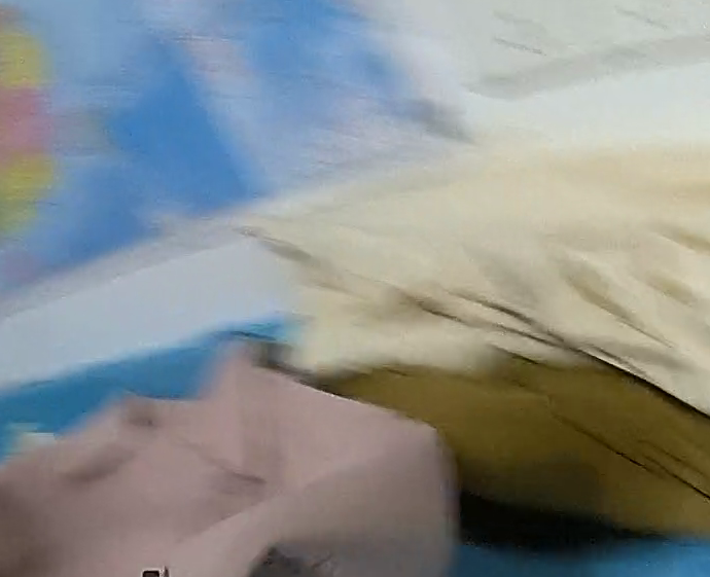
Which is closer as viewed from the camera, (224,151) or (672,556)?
(672,556)

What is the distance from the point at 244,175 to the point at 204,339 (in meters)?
0.171

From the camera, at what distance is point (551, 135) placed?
15.15 inches

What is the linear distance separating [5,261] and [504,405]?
487 mm

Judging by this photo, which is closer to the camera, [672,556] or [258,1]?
[672,556]

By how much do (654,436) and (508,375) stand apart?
0.276 ft

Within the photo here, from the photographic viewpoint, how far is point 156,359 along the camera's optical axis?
0.570 meters

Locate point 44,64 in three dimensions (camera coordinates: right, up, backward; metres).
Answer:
(-0.218, 0.183, -0.422)

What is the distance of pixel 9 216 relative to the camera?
1.709 ft

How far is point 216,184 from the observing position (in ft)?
1.516

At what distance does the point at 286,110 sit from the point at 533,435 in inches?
10.01

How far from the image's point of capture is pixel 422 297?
1.100 ft

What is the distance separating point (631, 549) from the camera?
0.925ft

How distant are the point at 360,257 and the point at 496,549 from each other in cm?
17.6

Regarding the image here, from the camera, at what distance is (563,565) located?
0.288 meters

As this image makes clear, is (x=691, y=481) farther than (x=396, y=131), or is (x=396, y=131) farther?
(x=396, y=131)

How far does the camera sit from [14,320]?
1.949ft

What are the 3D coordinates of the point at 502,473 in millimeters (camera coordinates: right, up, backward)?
(75, -85, -297)

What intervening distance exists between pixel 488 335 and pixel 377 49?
0.188m

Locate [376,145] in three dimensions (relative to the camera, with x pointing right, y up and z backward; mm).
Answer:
(17, 95, -415)

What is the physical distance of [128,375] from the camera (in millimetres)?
585
